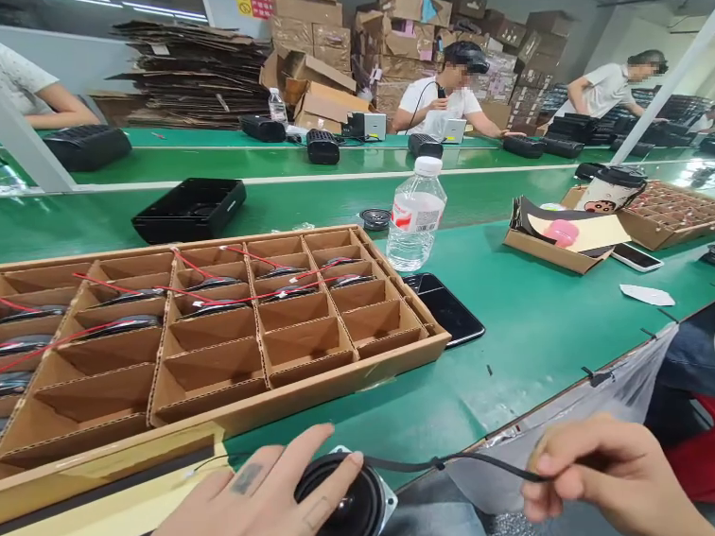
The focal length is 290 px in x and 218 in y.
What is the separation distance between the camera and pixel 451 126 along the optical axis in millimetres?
1324

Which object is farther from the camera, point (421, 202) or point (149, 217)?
point (149, 217)

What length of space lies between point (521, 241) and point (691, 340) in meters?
0.539

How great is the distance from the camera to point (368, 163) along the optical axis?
1361mm

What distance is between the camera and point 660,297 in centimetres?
41.1

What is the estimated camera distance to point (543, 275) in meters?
0.463

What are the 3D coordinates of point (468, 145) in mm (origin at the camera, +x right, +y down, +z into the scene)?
(576, -849, 1387)

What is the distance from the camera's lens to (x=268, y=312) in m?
0.340

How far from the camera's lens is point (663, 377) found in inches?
23.07

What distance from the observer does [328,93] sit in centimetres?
256.8

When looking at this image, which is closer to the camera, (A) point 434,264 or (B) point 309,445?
(B) point 309,445

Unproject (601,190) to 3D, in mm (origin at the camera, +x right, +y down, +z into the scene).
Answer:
(501, -210, 504)

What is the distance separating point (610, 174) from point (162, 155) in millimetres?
1230

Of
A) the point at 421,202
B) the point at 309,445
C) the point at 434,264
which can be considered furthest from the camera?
the point at 434,264

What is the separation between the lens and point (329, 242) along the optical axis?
0.459m

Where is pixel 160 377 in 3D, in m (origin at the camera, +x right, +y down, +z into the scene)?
(-0.146, 0.111, 0.274)

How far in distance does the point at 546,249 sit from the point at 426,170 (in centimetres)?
31.1

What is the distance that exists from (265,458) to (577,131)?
2248mm

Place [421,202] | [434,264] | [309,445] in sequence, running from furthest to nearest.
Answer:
[434,264] → [421,202] → [309,445]

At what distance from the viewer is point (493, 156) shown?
1.394m

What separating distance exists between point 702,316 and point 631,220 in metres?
0.395

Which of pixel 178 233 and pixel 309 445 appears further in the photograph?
pixel 178 233

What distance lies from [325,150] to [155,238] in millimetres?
617
